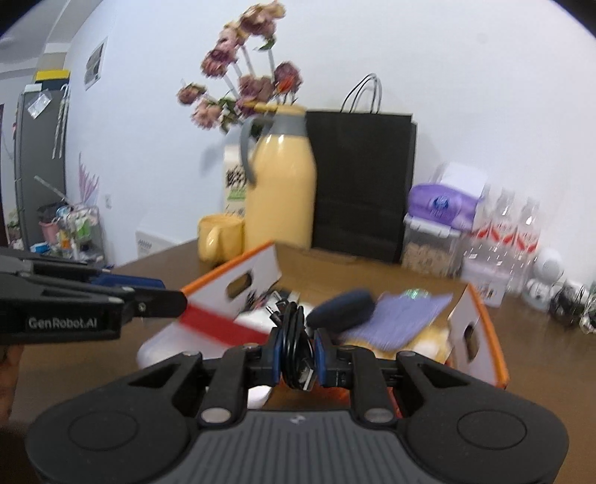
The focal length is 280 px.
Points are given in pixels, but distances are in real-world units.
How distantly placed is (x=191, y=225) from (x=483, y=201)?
3.145 feet

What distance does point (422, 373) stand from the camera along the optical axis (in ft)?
0.249

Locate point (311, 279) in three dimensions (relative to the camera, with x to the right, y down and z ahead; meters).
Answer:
(0.020, 0.018, 0.460)

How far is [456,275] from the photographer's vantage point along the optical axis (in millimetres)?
502

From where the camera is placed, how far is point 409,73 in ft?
1.613

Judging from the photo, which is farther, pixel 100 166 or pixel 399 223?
pixel 100 166

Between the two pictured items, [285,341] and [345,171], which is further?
[345,171]

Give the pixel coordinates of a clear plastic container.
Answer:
(164, 350)

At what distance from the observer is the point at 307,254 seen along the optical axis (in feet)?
1.460

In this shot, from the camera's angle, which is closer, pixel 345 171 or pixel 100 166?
pixel 345 171

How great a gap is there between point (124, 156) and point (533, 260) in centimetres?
168.2

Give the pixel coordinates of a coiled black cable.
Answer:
[294, 335]

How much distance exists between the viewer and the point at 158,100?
0.915 meters

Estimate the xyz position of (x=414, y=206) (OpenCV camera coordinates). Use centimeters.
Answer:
(21.9, -11.8, 48.4)

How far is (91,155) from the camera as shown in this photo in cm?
137.6

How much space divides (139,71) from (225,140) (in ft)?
2.574

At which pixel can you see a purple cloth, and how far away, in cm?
(406,317), 24.4 cm

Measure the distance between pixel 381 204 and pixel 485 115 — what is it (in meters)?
0.338

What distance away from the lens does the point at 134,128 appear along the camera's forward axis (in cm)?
105.0

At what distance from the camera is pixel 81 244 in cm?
143.0
